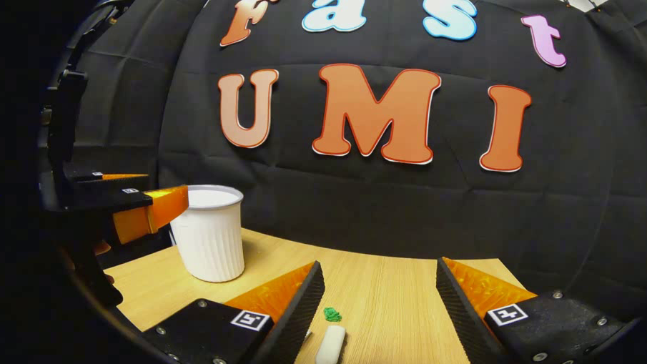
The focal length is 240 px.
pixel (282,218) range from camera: 30.7 in
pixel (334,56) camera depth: 23.5 in
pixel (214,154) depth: 31.6 in
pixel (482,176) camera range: 21.1 in
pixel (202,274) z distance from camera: 17.6 in
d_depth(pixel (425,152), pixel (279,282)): 17.7 in
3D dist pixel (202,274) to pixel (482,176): 31.1 in
